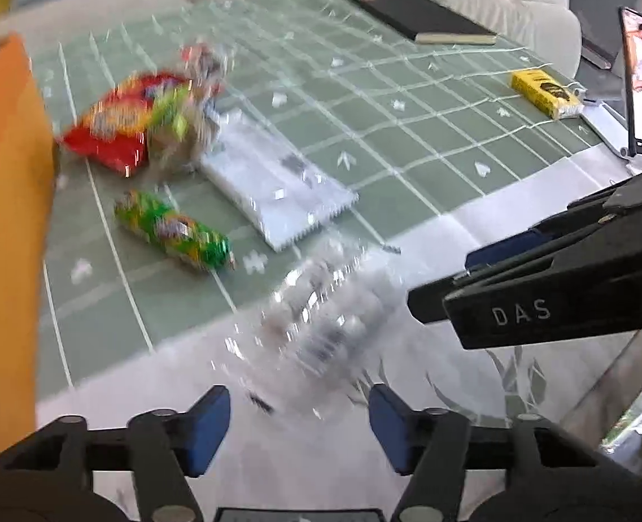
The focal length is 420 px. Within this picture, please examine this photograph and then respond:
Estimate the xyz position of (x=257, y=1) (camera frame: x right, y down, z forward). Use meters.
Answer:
(-0.091, -0.401, 0.554)

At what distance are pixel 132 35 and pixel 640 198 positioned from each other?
0.59m

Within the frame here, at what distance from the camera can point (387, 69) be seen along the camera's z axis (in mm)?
399

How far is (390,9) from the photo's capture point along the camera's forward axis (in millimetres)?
519

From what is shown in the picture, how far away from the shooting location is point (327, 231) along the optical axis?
25.1 centimetres

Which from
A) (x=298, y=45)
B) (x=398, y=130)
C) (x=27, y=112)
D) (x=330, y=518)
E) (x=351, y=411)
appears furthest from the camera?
(x=298, y=45)

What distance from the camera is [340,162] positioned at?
293 millimetres

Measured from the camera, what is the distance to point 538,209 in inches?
11.04

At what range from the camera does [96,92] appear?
1.201 ft

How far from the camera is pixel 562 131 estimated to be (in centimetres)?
36.3

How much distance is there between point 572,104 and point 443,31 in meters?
0.20

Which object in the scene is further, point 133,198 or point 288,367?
point 133,198

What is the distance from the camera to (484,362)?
0.20m

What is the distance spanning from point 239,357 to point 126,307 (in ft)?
0.23

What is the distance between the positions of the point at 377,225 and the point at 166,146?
14.0cm

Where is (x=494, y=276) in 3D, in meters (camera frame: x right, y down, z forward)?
(0.056, 0.004, 0.129)

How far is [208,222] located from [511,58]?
46.6 centimetres

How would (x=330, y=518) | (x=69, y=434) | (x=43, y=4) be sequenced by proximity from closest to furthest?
(x=330, y=518) < (x=69, y=434) < (x=43, y=4)

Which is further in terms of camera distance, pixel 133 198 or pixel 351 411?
pixel 133 198

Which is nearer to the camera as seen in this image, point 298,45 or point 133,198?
point 133,198

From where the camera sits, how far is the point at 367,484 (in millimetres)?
160

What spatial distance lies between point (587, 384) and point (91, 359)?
10.49 inches

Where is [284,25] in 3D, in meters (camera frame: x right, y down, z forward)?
(-0.042, -0.304, 0.480)
